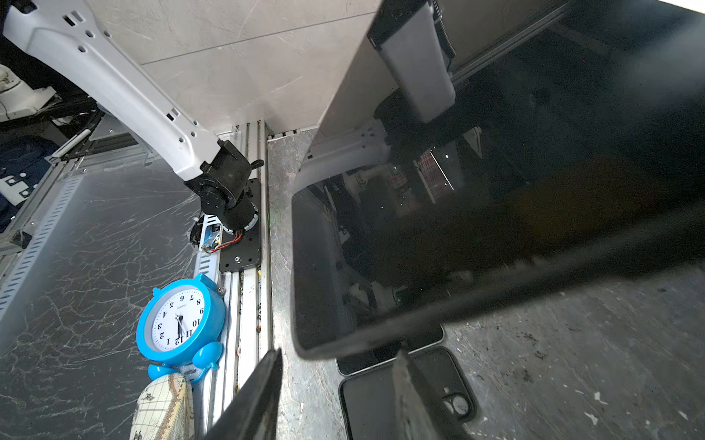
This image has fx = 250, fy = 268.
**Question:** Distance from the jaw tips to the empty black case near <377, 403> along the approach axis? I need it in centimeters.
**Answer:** About 10.9 centimeters, forward only.

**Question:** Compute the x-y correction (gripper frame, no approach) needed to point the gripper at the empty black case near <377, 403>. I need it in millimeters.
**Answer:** The gripper should go 51 millimeters right and 229 millimeters down.

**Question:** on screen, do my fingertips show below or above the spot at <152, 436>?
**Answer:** The fingertips appear above the spot at <152, 436> in the image.

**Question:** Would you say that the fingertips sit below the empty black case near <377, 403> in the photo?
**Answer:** No.

